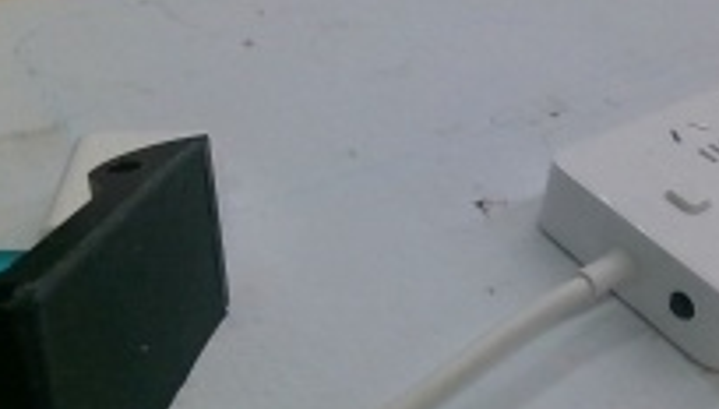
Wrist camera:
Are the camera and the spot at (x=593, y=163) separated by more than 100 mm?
yes

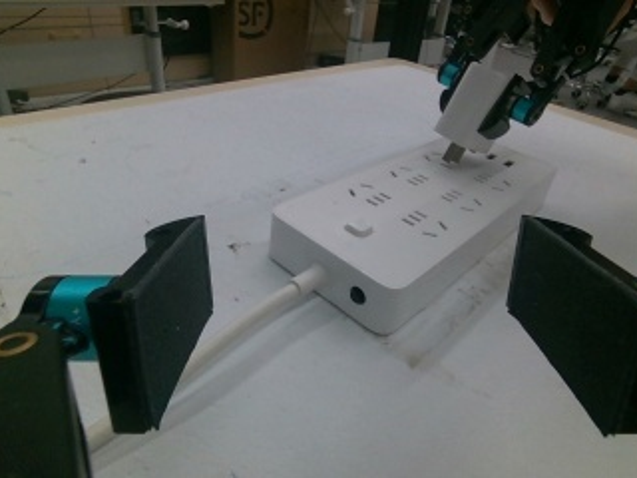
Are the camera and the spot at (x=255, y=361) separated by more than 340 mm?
no

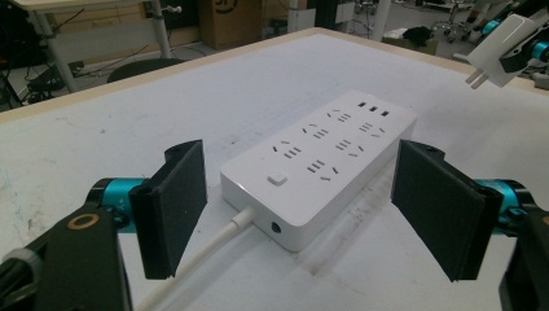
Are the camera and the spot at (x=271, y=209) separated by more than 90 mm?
yes

